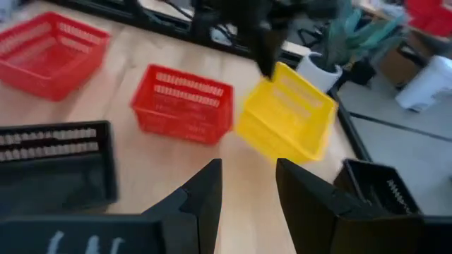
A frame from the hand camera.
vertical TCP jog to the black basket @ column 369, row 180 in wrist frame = 174 mm down
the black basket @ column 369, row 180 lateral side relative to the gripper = Right
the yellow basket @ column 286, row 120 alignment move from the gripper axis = 90 mm to the right, then 67 mm down
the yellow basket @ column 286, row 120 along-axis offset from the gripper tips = 274 mm
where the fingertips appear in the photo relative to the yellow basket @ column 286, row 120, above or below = Below
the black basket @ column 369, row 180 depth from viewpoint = 408 mm
